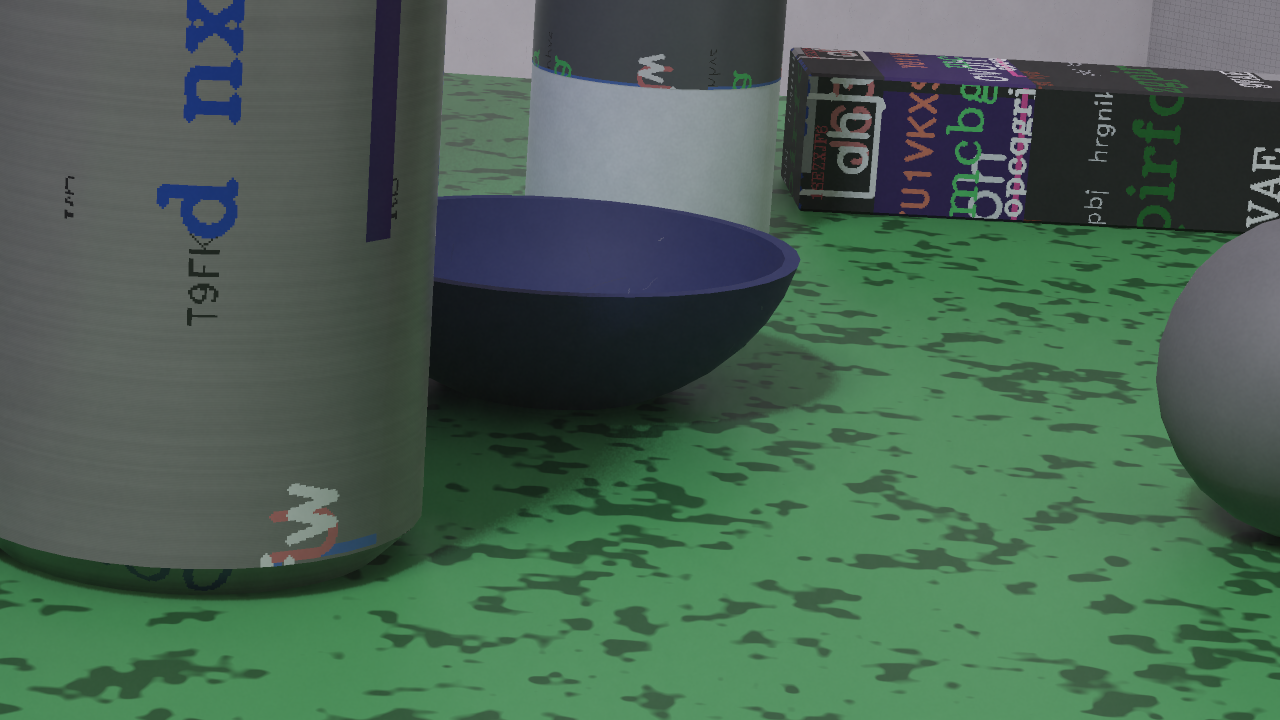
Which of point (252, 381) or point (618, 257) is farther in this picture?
point (618, 257)

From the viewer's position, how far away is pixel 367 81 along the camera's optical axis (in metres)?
0.469

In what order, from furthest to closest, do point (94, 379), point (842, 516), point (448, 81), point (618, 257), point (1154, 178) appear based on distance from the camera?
1. point (448, 81)
2. point (1154, 178)
3. point (618, 257)
4. point (842, 516)
5. point (94, 379)

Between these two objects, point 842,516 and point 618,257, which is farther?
point 618,257

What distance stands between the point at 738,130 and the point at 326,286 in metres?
0.287

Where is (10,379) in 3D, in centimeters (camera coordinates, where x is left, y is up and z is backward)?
(9.4, -0.3, -47.7)

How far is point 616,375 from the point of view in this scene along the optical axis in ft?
1.929

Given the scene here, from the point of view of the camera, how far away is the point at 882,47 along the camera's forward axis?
4438 mm

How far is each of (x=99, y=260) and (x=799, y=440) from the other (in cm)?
17.1

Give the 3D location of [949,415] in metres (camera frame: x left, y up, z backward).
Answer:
(-0.060, -0.011, -0.619)

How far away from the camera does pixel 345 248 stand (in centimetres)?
47.4

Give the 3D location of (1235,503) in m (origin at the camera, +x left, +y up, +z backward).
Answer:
(-0.101, -0.024, -0.538)

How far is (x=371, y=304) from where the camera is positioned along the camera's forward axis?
48.0 cm

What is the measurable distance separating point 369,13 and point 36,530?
93 mm

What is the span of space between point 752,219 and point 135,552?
1.010ft

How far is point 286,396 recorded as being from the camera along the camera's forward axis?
473 millimetres

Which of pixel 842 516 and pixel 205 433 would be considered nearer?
pixel 205 433

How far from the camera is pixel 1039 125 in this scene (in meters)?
0.812

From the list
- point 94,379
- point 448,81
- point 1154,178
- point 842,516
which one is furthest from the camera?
point 448,81

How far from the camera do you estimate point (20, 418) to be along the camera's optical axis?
47.7 centimetres

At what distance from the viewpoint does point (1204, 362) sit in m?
0.530

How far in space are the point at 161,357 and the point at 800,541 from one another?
4.71 inches

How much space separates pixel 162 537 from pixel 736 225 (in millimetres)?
201
